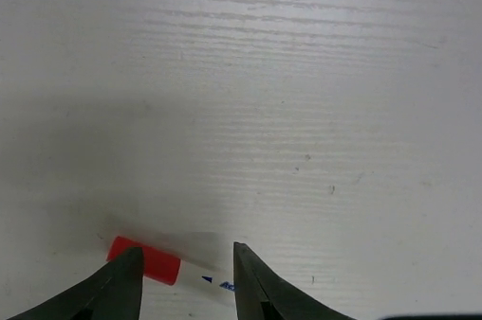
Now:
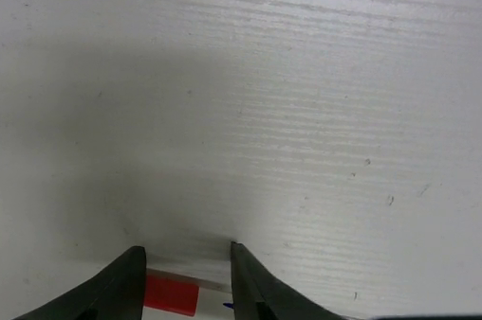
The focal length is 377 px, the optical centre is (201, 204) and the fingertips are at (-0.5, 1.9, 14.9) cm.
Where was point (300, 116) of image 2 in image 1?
[245, 121]
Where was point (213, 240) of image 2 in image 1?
[181, 238]
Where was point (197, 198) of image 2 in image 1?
[163, 200]
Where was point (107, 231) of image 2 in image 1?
[82, 238]
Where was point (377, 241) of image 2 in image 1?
[325, 227]
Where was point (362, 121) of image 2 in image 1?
[299, 122]
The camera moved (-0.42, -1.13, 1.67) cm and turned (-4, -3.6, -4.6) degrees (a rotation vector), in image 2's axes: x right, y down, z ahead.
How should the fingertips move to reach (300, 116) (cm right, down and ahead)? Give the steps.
Match in image 1: (245, 121)
Lens distortion: small
Without the rotation = (245, 121) rotated by (4, 3.6, 4.6) degrees = (278, 97)
Parallax in x = 278 − 300 = -22 px
Pixels from centre = 278 − 201 = 77 px
Depth = (focal length × move right − pixels from centre × move ahead) ÷ parallax = (377 × (-0.42) − 77 × 1.67) ÷ (-22) = (-158.34 − 128.59) ÷ (-22) = -286.93 ÷ (-22) = 13.0 cm
Right of the camera = (x − centre x) × depth ÷ focal length = (300 − 201) × 13.0 ÷ 377 = 3.4 cm
Down from the camera = (y − centre y) × depth ÷ focal length = (116 − 204) × 13.0 ÷ 377 = -3.0 cm
From the fingertips = (right, down, depth) − fingertips = (3.4, -3.0, 13.0) − (-0.5, 1.9, 14.9) = (3.9, -4.9, -1.9) cm
If I closed now, would that point be between the fingertips? no
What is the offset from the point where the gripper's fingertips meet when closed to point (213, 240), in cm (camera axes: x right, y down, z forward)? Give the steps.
Match in image 1: (181, 238)
Lens distortion: small
Without the rotation = (181, 238) rotated by (4, 3.6, 4.6) degrees = (203, 211)
Parallax in y = 211 − 240 = -29 px
Pixels from centre = 211 − 204 = 7 px
Depth = (focal length × move down − pixels from centre × move ahead) ÷ parallax = (377 × (-1.13) − 7 × 1.67) ÷ (-29) = (-426.01 − 11.69) ÷ (-29) = -437.7 ÷ (-29) = 15.1 cm
Right of the camera = (x − centre x) × depth ÷ focal length = (213 − 201) × 15.1 ÷ 377 = 0.5 cm
Down from the camera = (y − centre y) × depth ÷ focal length = (240 − 204) × 15.1 ÷ 377 = 1.4 cm
From the fingertips = (right, down, depth) − fingertips = (0.5, 1.4, 15.1) − (-0.5, 1.9, 14.9) = (1.0, -0.5, 0.2) cm
If I closed now, would that point be between the fingertips? yes
